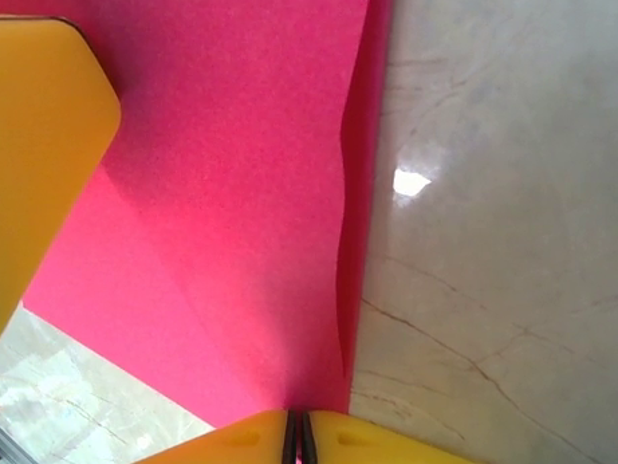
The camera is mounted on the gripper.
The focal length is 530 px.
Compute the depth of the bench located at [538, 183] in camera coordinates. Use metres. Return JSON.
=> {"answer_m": 0.051}
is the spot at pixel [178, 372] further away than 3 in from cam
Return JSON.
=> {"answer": true}
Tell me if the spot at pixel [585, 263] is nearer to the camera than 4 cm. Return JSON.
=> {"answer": false}
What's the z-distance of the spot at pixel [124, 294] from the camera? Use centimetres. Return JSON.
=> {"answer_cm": 10.7}
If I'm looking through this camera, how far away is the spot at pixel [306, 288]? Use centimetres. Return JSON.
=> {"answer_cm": 7.7}
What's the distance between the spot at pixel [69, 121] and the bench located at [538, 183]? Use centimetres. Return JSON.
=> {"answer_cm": 5.4}
